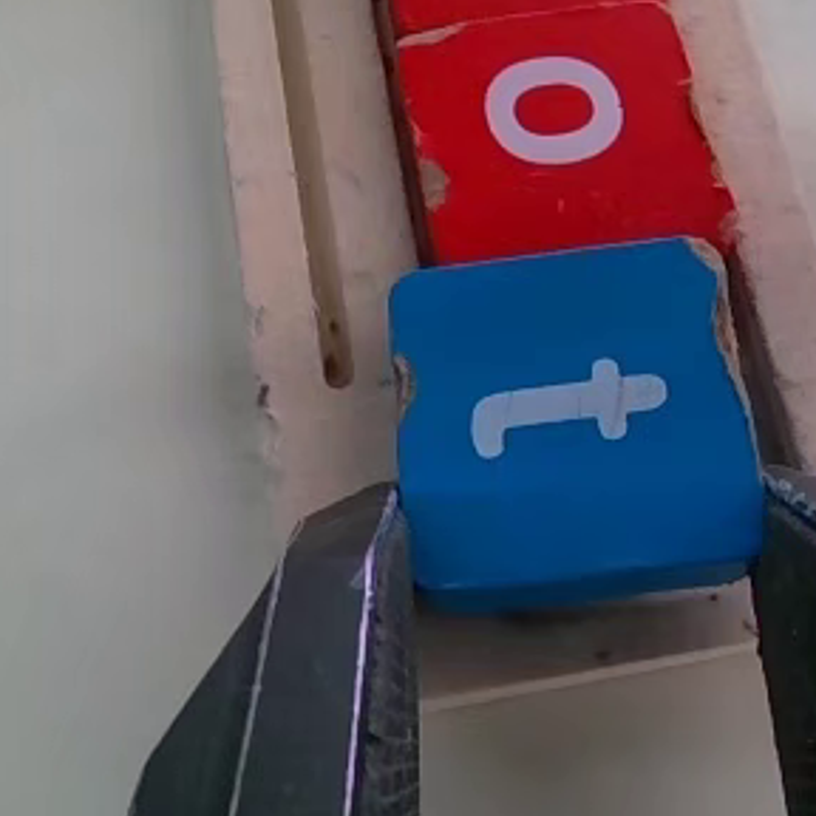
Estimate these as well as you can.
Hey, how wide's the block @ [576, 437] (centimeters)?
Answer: About 3.0 centimeters.
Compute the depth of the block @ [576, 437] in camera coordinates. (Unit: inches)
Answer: Maybe 3.7 inches.
